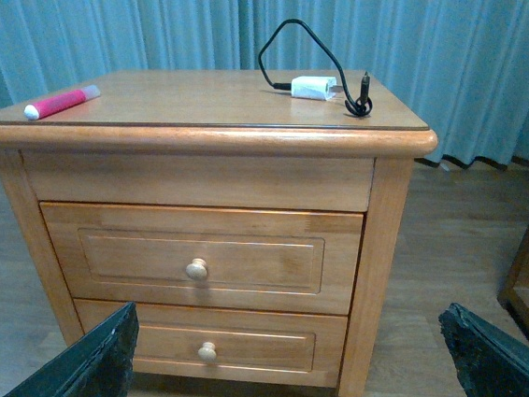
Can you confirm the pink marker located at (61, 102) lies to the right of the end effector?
no
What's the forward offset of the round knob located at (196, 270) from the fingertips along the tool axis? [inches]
about 10.6 inches
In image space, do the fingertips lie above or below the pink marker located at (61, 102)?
below
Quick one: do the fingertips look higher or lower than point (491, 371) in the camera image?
higher
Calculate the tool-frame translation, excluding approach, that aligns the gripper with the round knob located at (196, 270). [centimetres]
left 7.5 centimetres and down 18.6 centimetres
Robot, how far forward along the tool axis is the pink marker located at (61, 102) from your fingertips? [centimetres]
about 35.2 centimetres
